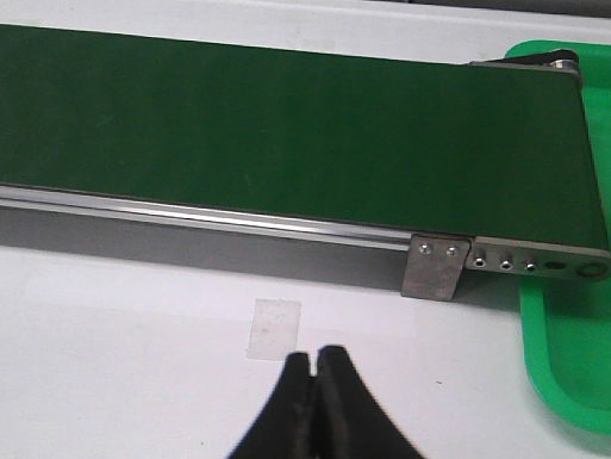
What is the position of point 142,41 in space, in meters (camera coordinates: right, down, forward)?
(-0.118, -0.136, 0.429)

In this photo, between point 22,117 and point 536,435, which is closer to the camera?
point 536,435

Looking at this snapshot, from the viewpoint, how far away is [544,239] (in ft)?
1.07

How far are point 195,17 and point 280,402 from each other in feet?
1.74

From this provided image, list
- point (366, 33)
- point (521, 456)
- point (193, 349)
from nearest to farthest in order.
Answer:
1. point (521, 456)
2. point (193, 349)
3. point (366, 33)

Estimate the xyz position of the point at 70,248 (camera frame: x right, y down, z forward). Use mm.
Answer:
(-163, 13, 410)

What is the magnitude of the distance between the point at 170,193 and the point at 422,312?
17.6 cm

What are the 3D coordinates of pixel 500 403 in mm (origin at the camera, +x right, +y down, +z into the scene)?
(115, 102, 345)

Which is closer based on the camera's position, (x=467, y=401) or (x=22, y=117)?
(x=467, y=401)

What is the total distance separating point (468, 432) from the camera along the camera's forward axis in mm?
335

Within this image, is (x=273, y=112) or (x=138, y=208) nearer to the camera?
(x=138, y=208)

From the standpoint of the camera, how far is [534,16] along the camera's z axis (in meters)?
0.56

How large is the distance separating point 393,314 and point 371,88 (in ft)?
0.50

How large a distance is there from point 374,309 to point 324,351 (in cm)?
27.4

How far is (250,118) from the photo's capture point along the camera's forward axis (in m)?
0.39

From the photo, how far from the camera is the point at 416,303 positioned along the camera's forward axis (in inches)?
15.12

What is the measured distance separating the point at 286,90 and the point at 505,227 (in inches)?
6.72

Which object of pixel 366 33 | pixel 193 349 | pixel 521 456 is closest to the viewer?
pixel 521 456

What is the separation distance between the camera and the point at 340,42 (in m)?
0.54

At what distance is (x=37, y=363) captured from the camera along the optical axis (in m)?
0.36

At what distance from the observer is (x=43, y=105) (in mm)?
392

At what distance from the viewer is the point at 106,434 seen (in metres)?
0.34

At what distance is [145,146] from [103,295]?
4.04 inches
